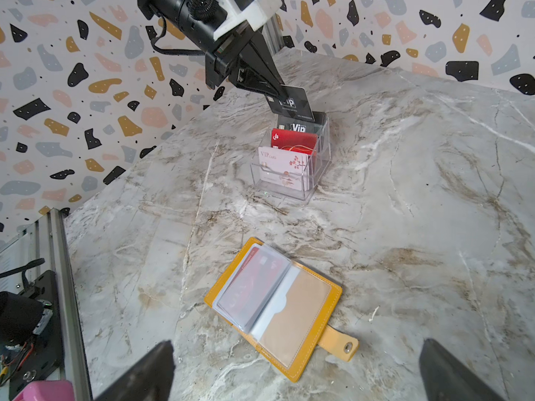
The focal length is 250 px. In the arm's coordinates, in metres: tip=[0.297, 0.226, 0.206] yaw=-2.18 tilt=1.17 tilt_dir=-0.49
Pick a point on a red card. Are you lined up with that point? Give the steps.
Red card: at (251, 284)
Where the gripper would land if lowered straight down: (351, 398)
Gap right in the image ≈ -0.108 m
Gap up in the image ≈ 0.113 m
Image right, in the arm's axes = (cos(yaw), sin(yaw)) = (cos(-2.18), sin(-2.18)) = (-0.572, -0.820)
Image up, in the arm's axes = (-sin(yaw), cos(yaw)) = (0.820, -0.572)
Move = gap right × image right + gap up × image up = -0.108 × (-0.572, -0.820) + 0.113 × (0.820, -0.572) = (0.154, 0.024) m
Target = tip + move = (0.297, 0.226) + (0.154, 0.024) = (0.451, 0.250) m
Distance to move = √(0.154² + 0.024²) = 0.156 m
Lined up (within 0.02 m)? 0.156 ≥ 0.02, so no
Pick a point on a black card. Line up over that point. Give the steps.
Black card: at (293, 102)
Where the gripper would land if lowered straight down: (351, 398)
Gap right in the image ≈ -0.024 m
Gap up in the image ≈ 0.325 m
Image right, in the arm's axes = (cos(yaw), sin(yaw)) = (cos(-2.18), sin(-2.18)) = (-0.572, -0.820)
Image up, in the arm's axes = (-sin(yaw), cos(yaw)) = (0.820, -0.572)
Move = gap right × image right + gap up × image up = -0.024 × (-0.572, -0.820) + 0.325 × (0.820, -0.572) = (0.280, -0.166) m
Target = tip + move = (0.297, 0.226) + (0.280, -0.166) = (0.577, 0.060) m
Distance to move = √(0.280² + (-0.166)²) = 0.326 m
Lined up to begin with (within 0.02 m)? 0.326 ≥ 0.02, so no
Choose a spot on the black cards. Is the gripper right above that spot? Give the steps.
Black cards: at (298, 126)
Where the gripper would land if lowered straight down: (351, 398)
Gap right in the image ≈ -0.028 m
Gap up in the image ≈ 0.330 m
Image right, in the arm's axes = (cos(yaw), sin(yaw)) = (cos(-2.18), sin(-2.18)) = (-0.572, -0.820)
Image up, in the arm's axes = (-sin(yaw), cos(yaw)) = (0.820, -0.572)
Move = gap right × image right + gap up × image up = -0.028 × (-0.572, -0.820) + 0.330 × (0.820, -0.572) = (0.287, -0.166) m
Target = tip + move = (0.297, 0.226) + (0.287, -0.166) = (0.584, 0.060) m
Distance to move = √(0.287² + (-0.166)²) = 0.332 m
Lined up (within 0.02 m)? 0.332 ≥ 0.02, so no
